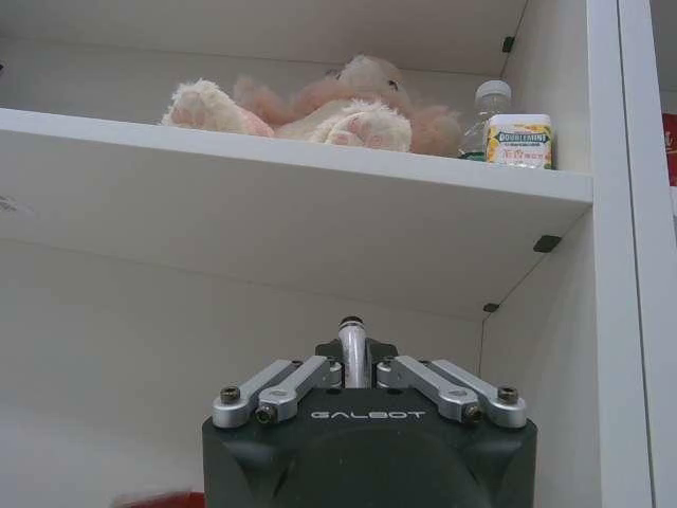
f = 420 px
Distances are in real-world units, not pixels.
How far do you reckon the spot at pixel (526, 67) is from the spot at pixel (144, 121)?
0.493 m
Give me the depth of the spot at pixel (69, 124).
0.266 m
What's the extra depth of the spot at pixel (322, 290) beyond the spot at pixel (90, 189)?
0.111 m
